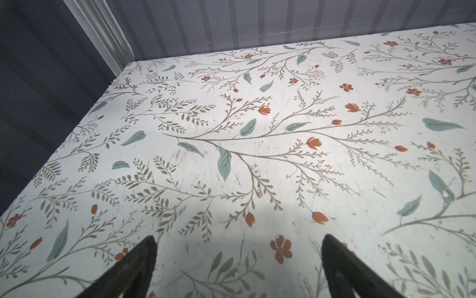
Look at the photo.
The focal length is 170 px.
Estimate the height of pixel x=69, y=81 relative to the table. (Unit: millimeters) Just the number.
25
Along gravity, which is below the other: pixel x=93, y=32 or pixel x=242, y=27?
pixel x=242, y=27
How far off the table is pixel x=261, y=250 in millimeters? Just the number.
0
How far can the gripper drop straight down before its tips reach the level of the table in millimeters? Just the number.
43
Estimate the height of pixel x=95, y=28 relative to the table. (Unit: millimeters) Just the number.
62
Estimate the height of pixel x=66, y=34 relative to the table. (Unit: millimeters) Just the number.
73
